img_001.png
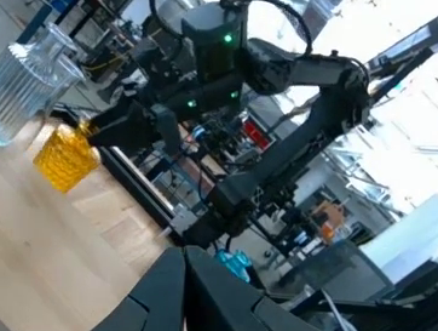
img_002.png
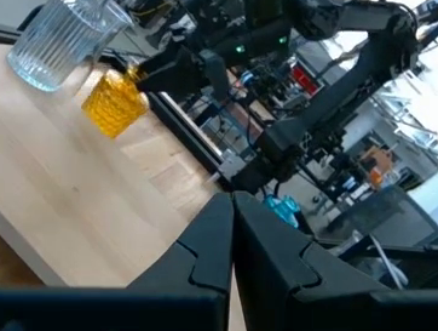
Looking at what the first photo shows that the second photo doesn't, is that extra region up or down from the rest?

Up

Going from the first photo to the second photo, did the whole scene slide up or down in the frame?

Up

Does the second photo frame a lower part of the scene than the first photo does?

Yes

